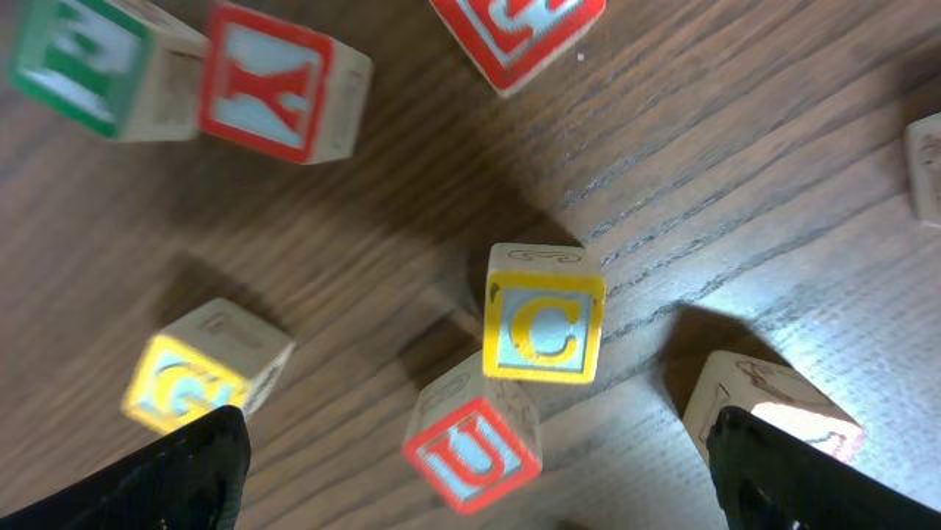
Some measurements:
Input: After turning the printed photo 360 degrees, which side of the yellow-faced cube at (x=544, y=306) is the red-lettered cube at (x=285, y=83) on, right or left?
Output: left
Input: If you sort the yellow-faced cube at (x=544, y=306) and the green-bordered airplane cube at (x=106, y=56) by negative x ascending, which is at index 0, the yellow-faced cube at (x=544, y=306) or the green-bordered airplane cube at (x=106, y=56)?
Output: the yellow-faced cube
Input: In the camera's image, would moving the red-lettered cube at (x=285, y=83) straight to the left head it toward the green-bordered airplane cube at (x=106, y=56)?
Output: yes
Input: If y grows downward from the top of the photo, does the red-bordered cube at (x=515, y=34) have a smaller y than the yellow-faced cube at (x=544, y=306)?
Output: yes
